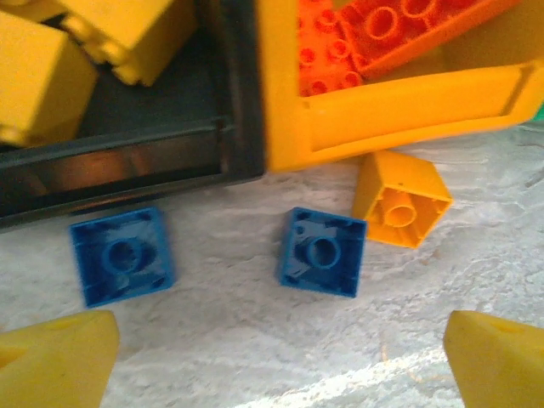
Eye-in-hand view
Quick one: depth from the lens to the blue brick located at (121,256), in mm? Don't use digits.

one hundred twenty-eight millimetres

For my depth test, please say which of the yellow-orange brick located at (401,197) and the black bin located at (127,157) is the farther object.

the yellow-orange brick

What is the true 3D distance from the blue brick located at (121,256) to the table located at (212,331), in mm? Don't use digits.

fifty-two millimetres

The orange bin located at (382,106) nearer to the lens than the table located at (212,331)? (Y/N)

Y

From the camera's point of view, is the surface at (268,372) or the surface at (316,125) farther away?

the surface at (268,372)

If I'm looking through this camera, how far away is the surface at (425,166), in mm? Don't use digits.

one hundred fifty-one millimetres

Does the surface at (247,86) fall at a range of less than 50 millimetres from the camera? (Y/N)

N

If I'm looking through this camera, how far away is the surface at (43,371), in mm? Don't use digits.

sixty-six millimetres

